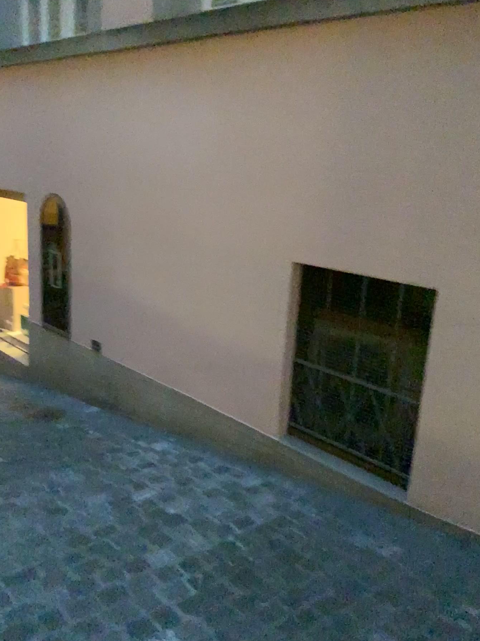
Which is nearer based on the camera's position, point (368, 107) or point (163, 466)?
point (368, 107)

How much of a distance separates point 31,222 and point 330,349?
2.90m

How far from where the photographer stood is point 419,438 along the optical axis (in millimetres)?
2446

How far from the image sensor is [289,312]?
2.88 metres

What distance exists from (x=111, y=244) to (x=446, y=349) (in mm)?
2402

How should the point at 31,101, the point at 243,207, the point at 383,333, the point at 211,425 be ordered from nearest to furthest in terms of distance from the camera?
the point at 383,333, the point at 243,207, the point at 211,425, the point at 31,101

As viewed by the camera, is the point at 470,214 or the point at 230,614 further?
the point at 470,214

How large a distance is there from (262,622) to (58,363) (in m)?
3.21

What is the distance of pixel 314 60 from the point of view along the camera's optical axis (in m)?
2.55

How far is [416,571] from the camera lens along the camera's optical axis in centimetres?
214

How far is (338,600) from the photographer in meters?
1.99

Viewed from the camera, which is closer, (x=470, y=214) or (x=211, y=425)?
(x=470, y=214)

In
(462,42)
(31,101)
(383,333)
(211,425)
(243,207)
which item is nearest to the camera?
(462,42)

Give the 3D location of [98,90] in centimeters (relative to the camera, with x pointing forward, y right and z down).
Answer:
(376, -94, -152)

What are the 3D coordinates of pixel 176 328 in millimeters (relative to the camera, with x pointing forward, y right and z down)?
(3501, -388, 47)

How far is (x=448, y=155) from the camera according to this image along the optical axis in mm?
2172

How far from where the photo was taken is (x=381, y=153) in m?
2.37

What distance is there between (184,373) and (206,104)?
5.16 feet

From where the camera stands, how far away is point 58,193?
14.0 ft

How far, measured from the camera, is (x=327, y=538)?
2382mm

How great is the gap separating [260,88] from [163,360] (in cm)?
174

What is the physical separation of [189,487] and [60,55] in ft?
10.1

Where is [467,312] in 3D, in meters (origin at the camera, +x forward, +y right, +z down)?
(2.21, 0.88, -0.03)
